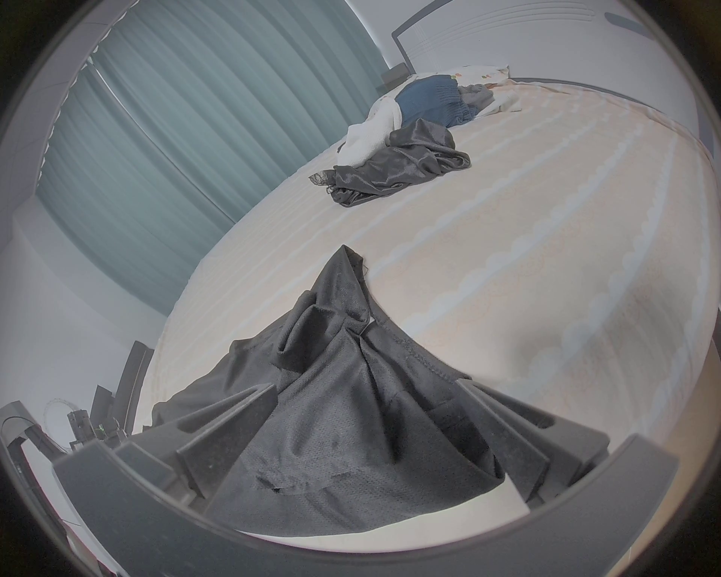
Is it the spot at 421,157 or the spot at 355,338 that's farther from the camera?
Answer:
My answer is the spot at 421,157.
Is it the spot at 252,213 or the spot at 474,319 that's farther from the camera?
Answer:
My answer is the spot at 252,213.
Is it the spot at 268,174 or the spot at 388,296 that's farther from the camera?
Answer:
My answer is the spot at 268,174.
